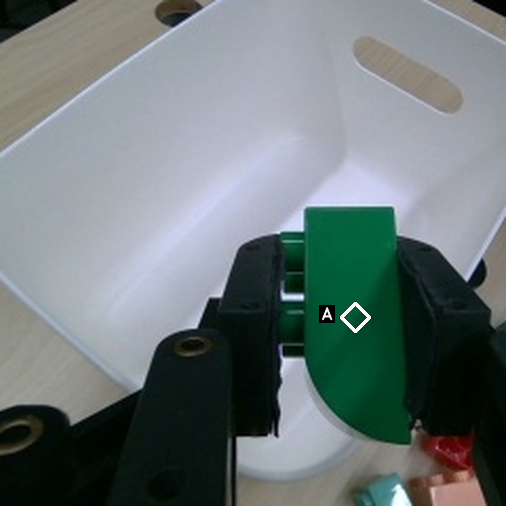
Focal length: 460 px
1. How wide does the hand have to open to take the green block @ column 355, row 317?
2.0 cm
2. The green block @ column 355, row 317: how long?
5.0 cm
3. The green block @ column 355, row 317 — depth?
9.4 cm
